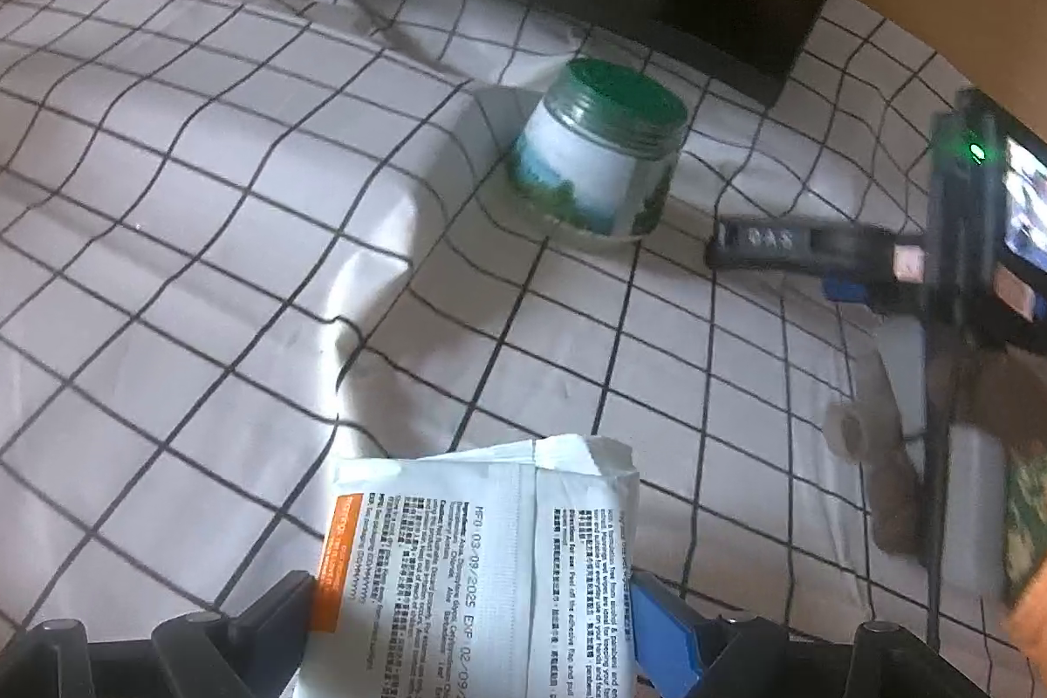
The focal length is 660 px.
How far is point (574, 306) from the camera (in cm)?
29.0
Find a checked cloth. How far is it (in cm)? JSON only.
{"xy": [115, 270], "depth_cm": 23.4}
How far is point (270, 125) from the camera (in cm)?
26.2
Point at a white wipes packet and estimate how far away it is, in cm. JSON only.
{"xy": [474, 593], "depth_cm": 13.1}
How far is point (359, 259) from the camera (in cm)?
25.3
